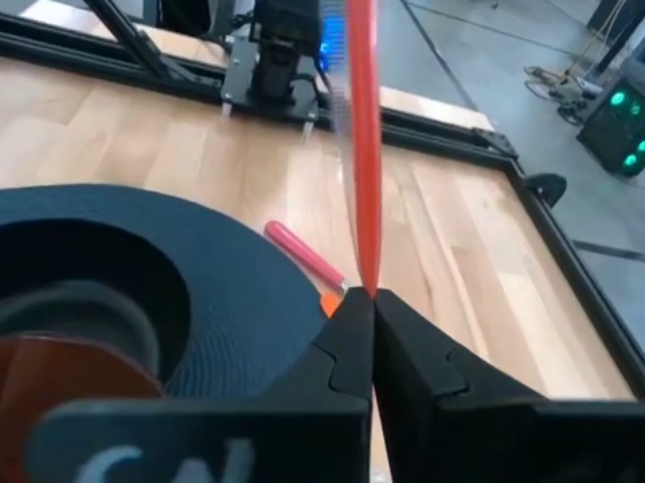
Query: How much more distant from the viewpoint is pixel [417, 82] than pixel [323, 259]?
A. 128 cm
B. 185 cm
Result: B. 185 cm
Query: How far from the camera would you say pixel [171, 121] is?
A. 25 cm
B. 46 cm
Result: B. 46 cm
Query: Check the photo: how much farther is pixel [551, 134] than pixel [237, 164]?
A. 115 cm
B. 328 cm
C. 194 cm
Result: C. 194 cm
